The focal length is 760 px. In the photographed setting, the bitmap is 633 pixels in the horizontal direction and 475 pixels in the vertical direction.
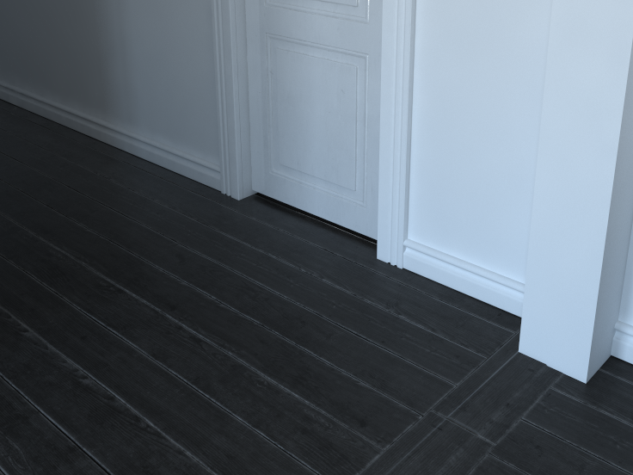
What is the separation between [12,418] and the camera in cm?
220

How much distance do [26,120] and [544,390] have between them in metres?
3.41

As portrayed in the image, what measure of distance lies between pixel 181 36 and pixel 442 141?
4.71 feet

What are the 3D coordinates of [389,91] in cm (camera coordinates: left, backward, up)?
(-26, -262, 51)

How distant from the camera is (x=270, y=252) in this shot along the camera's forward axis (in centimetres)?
301

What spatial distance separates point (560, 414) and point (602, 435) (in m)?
0.12

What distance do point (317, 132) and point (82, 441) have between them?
1.47 meters

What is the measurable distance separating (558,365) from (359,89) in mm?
1209

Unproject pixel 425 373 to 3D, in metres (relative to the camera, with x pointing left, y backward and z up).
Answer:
(-0.33, -2.34, -0.40)

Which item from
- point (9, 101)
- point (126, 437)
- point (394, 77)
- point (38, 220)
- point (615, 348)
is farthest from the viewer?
point (9, 101)

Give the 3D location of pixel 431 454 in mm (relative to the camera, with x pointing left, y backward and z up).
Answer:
(-298, -2040, -554)

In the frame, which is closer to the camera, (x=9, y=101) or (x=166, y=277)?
(x=166, y=277)

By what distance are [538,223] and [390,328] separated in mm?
632

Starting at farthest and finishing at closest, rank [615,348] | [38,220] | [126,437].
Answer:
[38,220], [615,348], [126,437]

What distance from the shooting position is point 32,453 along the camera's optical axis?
6.83ft

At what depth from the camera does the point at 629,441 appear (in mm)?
2076

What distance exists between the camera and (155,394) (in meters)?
2.28

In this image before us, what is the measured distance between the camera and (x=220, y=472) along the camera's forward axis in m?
2.01

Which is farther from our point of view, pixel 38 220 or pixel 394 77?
pixel 38 220

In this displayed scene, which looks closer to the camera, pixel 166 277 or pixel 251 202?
pixel 166 277

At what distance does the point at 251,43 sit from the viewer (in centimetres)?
314

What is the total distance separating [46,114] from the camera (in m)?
4.47

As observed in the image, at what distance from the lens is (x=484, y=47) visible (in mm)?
2323
